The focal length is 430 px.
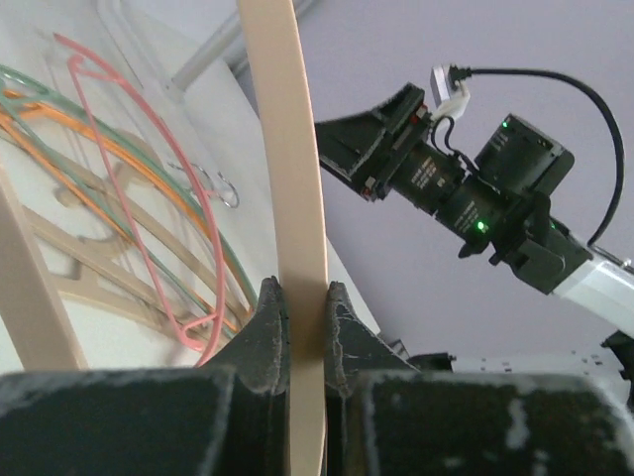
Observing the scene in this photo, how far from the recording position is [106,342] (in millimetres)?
354

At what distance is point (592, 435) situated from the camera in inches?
1.23

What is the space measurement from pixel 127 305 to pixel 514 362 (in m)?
0.48

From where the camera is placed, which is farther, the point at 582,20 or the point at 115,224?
the point at 582,20

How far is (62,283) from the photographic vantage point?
342 mm

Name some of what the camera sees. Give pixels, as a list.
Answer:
- thick beige hanger [282,149]

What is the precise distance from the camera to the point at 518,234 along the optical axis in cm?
39.9

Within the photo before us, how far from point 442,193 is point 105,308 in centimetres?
32.2

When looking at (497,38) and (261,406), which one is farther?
(497,38)

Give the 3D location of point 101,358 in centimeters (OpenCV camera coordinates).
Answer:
(-17.5, 9.8, 34.2)

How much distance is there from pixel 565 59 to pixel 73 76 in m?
0.78

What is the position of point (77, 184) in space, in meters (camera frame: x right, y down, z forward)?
(-0.231, -0.051, 0.407)

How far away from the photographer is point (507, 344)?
0.81 m

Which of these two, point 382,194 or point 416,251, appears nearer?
point 382,194

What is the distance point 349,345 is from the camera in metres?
0.09

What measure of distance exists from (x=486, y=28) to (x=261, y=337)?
0.89 meters

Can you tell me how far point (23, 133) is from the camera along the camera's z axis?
1.278 feet

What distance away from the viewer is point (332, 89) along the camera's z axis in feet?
3.06
